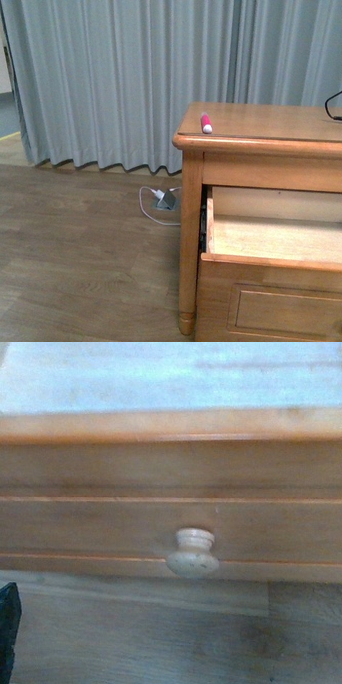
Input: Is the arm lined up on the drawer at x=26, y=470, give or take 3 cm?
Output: no
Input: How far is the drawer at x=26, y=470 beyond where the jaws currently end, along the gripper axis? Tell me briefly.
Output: 7.1 cm.
